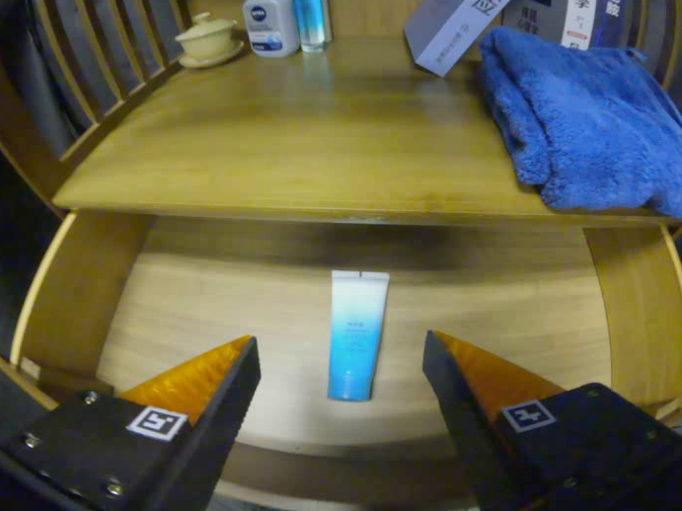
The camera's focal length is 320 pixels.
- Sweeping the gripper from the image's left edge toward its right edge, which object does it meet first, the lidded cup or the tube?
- the lidded cup
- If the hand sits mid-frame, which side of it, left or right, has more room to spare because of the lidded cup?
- right
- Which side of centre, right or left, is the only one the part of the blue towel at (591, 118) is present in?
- right
